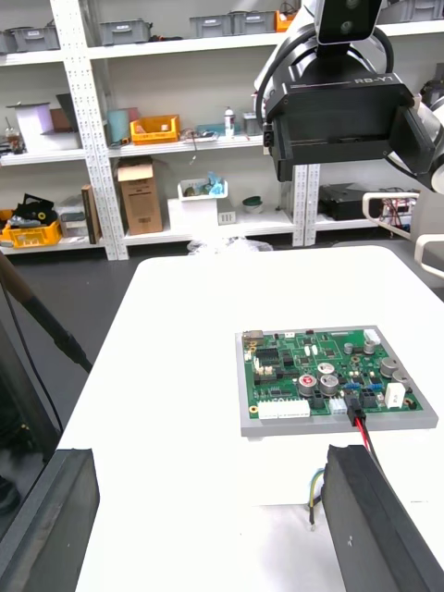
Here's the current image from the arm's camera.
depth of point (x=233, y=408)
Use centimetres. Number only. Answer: 58.1
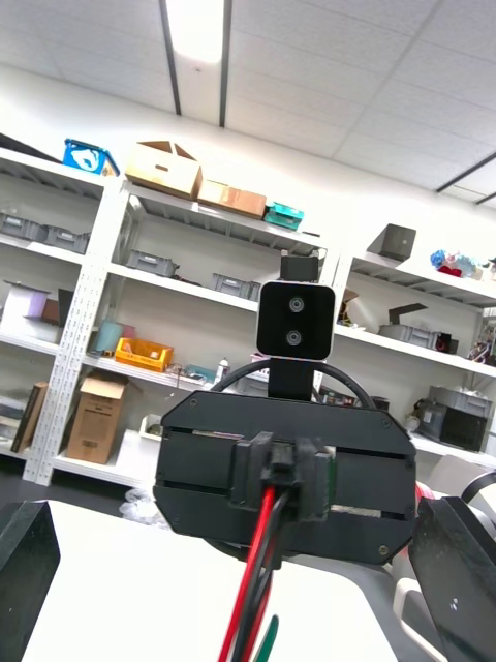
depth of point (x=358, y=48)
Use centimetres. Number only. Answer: 185.9
